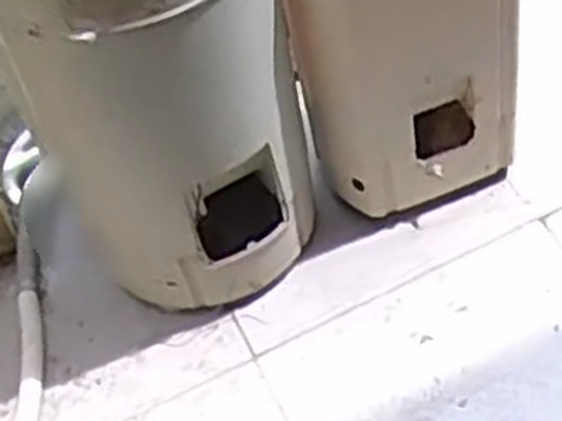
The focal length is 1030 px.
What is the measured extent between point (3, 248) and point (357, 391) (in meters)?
0.791

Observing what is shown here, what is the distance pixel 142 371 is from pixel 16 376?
230 mm

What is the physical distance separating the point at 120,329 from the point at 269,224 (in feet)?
1.157

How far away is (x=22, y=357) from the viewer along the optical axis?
2011 mm

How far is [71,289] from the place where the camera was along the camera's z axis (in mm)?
2016

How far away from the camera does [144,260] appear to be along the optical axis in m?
1.884

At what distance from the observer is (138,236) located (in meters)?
1.814

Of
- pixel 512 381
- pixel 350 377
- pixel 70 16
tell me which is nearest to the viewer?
pixel 70 16

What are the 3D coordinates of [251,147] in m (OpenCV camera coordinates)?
(-0.049, -0.106, 1.733)

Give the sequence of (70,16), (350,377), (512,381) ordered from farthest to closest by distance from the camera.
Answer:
(350,377) > (512,381) > (70,16)

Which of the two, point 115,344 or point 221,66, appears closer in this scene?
point 221,66

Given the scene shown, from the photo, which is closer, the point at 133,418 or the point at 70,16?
the point at 70,16

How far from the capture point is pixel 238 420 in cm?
186.5

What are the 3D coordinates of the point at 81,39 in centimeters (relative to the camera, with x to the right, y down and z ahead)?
(-27.2, -23.7, 145.2)

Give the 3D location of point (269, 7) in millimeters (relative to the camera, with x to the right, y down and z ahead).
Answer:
(-19, -323, 1638)

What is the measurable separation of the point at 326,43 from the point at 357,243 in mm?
458

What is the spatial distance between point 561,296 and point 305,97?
0.616 metres

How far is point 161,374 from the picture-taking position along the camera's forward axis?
1.963 m

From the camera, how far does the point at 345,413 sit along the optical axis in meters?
1.823

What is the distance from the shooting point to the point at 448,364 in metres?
1.847

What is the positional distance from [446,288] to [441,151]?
270 mm

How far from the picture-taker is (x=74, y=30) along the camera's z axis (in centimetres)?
144.2

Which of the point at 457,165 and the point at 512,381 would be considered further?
the point at 457,165
